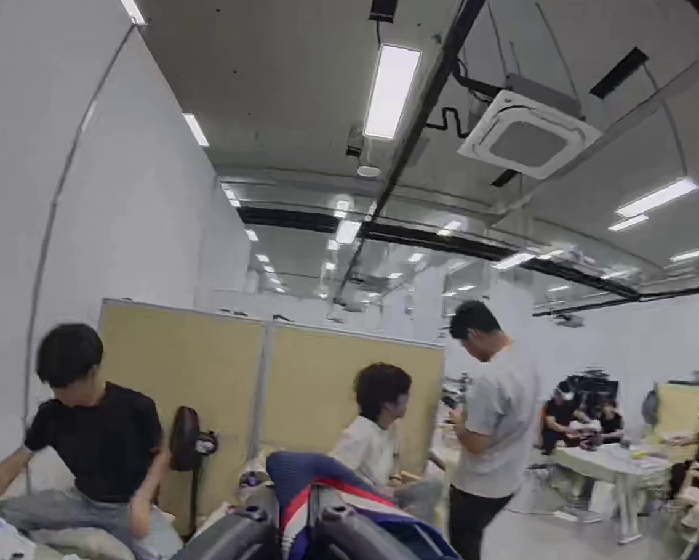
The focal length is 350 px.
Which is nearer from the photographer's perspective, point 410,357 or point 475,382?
point 475,382

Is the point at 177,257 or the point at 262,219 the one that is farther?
the point at 262,219

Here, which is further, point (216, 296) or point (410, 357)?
point (216, 296)

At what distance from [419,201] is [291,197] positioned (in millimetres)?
2628

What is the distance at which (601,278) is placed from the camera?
7414mm

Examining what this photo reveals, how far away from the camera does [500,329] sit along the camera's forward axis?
57.47 inches

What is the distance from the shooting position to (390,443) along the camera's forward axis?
1504 millimetres

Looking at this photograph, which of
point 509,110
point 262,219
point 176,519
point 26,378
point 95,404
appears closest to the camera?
point 95,404

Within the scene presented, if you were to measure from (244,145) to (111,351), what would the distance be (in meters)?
5.90

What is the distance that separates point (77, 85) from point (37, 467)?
1.93 m

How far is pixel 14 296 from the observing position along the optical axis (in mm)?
1014

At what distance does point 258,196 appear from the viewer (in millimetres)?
6880

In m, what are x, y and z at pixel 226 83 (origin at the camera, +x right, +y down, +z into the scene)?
(-1.830, -3.274, 4.946)

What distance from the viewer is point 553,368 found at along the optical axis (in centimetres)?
681.6

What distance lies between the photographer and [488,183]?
23.394 feet

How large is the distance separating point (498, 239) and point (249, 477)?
7207mm

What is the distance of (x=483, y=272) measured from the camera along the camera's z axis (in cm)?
743.3

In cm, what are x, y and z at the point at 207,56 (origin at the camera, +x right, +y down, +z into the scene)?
(-193.8, -345.6, 433.1)

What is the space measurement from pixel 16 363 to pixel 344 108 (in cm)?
566.1

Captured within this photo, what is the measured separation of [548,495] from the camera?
308.0 centimetres

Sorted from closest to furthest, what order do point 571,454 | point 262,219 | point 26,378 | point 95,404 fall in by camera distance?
point 95,404, point 26,378, point 571,454, point 262,219

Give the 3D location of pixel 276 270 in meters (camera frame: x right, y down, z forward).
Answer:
(-1.418, -0.209, 6.765)

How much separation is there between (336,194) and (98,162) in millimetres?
5750
